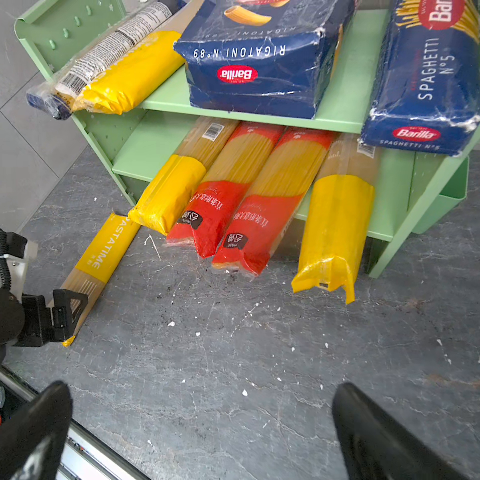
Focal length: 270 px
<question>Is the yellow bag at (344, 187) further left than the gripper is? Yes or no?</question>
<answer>No</answer>
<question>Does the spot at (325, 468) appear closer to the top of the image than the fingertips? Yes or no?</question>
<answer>No</answer>
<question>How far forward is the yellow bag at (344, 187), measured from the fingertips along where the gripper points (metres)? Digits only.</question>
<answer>0.281</answer>
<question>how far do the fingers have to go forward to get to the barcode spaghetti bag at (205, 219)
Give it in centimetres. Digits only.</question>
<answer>28.0</answer>
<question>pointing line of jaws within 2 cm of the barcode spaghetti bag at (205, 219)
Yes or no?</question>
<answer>No</answer>
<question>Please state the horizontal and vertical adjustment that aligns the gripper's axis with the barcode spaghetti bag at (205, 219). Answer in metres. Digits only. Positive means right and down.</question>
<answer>-0.004, 0.053</answer>
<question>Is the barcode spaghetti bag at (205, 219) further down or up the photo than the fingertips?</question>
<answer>Up</answer>
